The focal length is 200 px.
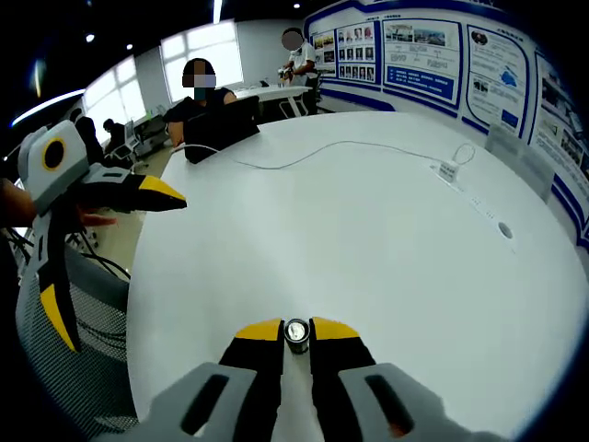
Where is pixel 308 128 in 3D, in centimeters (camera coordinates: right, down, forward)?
(3.3, -29.6, 52.2)

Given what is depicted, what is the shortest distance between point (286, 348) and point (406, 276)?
5.48 inches

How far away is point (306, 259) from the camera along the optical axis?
0.207 metres

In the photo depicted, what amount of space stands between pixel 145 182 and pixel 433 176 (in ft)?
1.470

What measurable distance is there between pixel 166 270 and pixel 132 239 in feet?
6.730

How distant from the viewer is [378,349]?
0.132m

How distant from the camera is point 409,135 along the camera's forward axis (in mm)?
480

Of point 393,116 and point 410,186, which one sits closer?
point 410,186

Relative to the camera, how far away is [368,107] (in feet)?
8.094

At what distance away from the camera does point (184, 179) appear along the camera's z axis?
374 millimetres

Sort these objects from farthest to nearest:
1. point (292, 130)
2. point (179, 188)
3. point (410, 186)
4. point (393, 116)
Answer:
point (393, 116)
point (292, 130)
point (179, 188)
point (410, 186)

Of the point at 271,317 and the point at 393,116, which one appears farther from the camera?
the point at 393,116

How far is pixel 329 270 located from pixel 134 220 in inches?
98.79

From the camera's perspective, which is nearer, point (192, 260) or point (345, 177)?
point (192, 260)

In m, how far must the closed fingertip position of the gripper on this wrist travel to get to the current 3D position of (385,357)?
0.085

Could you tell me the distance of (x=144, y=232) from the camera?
26.1 centimetres

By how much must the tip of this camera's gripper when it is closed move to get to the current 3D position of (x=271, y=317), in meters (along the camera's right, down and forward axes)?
(-0.029, 0.020, 0.039)

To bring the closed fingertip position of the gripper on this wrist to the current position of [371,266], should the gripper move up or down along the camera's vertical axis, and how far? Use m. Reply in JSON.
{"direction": "up", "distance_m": 0.021}

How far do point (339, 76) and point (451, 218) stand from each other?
368.4 centimetres

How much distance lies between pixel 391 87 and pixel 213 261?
2.838 m

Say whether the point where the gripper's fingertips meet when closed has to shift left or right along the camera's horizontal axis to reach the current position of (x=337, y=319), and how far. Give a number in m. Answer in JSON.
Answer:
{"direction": "right", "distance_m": 0.031}

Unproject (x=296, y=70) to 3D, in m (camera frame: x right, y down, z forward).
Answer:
(-0.012, -1.881, 1.751)

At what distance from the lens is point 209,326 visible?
0.515 feet

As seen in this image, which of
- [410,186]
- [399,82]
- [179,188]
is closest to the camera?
[410,186]

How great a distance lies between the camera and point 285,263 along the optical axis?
205 millimetres

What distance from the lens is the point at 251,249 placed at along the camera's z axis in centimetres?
22.2

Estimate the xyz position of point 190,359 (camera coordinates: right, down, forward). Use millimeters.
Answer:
(-101, 124, 131)
